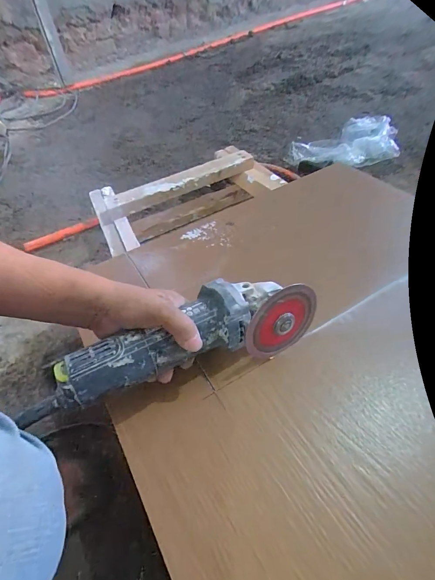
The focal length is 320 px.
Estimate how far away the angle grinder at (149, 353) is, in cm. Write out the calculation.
Edges: (16, 416), (306, 330)
True size ~ 32.2 cm
Size in pixels = sqrt((306 - 16)**2 + (416 - 330)**2) = 302 px
Distance = focal length * true size / size in pixels = 320 * 32.2 / 302 = 34.1 cm
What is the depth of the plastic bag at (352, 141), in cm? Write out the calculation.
Edges: (286, 153), (395, 137)
True size ~ 30.9 cm
Size in pixels = sqrt((395 - 286)**2 + (153 - 137)**2) = 110 px
Distance = focal length * true size / size in pixels = 320 * 30.9 / 110 = 89.9 cm
